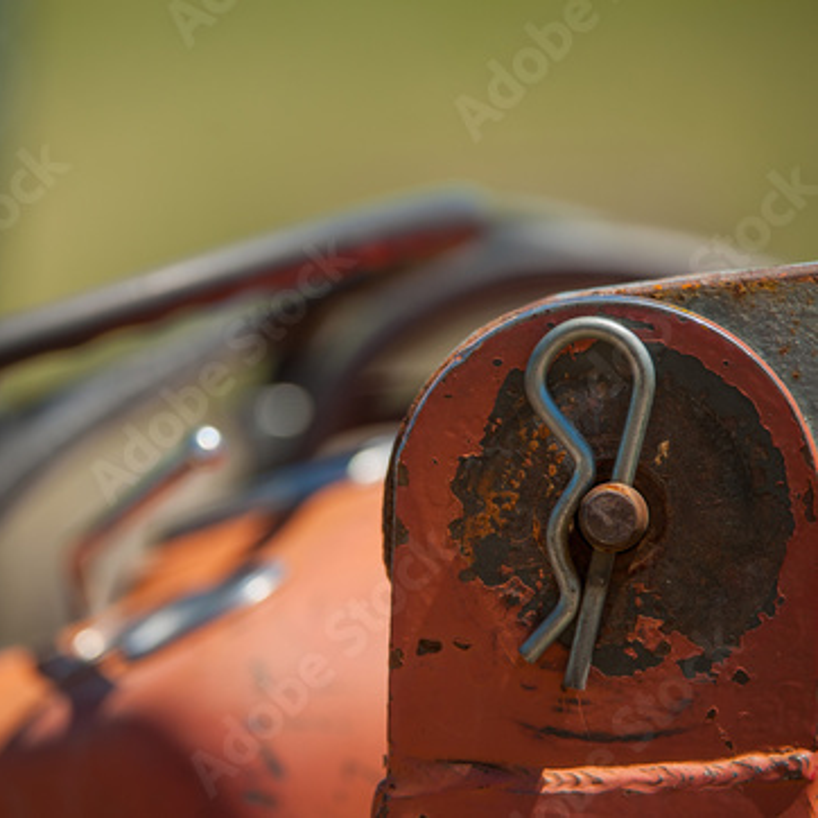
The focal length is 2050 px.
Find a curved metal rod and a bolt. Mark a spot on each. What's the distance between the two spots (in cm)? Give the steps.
Curved metal rod: at (579, 457), depth ≈ 41.8 cm
Bolt: at (613, 516), depth ≈ 41.5 cm
Difference in the image plane ≈ 1.3 cm
Depth difference = 41.8 − 41.5 = 0.3 cm
Straight-line distance = √(difference in the image plane² + depth difference²) = √(1.3² + 0.3²) = 1.3 cm
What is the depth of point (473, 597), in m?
0.435
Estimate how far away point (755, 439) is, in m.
0.417
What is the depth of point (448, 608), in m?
0.437
